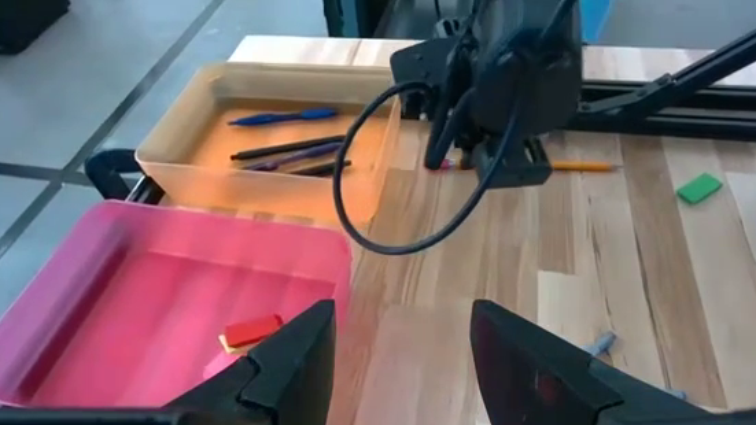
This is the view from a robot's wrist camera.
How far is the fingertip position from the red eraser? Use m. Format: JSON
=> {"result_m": 0.285}
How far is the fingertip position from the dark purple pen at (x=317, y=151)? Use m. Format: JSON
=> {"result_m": 0.433}
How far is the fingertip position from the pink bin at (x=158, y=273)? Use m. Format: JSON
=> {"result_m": 0.396}
